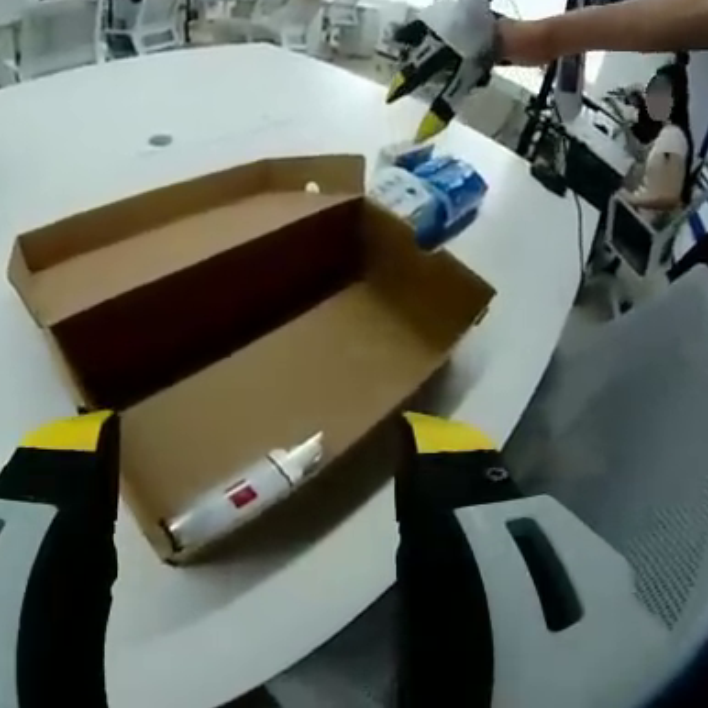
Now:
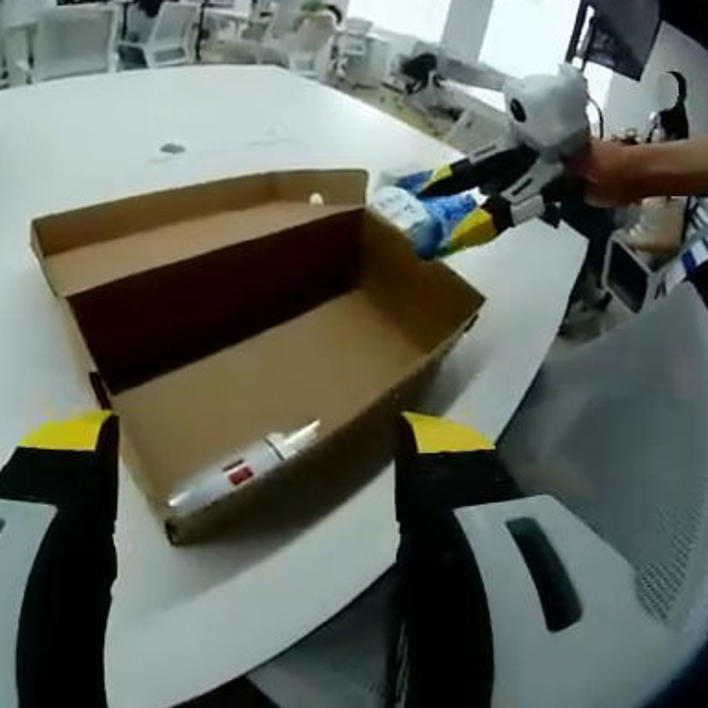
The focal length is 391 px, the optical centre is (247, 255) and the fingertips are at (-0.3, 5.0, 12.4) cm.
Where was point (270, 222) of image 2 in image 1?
[265, 219]
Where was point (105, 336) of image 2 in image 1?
[97, 356]
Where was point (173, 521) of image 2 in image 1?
[173, 546]
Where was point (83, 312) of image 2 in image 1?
[69, 339]
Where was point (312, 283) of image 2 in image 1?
[313, 279]
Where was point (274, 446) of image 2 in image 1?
[276, 463]
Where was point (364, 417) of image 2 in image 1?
[374, 430]
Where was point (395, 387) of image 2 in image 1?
[408, 396]
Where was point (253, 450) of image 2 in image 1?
[255, 468]
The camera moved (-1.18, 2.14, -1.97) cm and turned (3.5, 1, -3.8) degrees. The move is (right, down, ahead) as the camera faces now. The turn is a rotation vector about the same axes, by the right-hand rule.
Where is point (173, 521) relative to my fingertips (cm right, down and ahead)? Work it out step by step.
In image 1: (173, 546)
Lens distortion: too large to triangulate
Depth ≈ 14.4 cm
Right of the camera ≈ -3.4 cm
Down from the camera ≈ 12.0 cm
Offset = (right, down, depth) − fingertips = (-3.4, 12.0, 14.4) − (-0.3, 5.0, 12.4) = (-3.1, 7.0, 2.0) cm
Is that point where the fingertips would close? no
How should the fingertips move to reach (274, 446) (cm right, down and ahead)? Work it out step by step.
In image 1: (276, 463)
Lens distortion: too large to triangulate
Depth ≈ 23.3 cm
Right of the camera ≈ 1.7 cm
Down from the camera ≈ 12.5 cm
Offset = (right, down, depth) − fingertips = (1.7, 12.5, 23.3) − (-0.3, 5.0, 12.4) = (2.0, 7.5, 10.9) cm
Is that point where the fingertips would close? no
